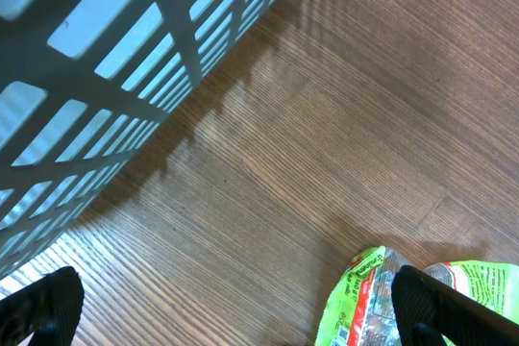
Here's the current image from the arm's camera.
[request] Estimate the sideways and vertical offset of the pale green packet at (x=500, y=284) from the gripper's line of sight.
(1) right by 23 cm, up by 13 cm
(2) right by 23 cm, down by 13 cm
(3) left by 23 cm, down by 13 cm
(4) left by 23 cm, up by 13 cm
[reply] (2) right by 23 cm, down by 13 cm
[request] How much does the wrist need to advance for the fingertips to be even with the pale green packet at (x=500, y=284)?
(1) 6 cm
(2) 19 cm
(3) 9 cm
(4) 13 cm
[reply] (4) 13 cm
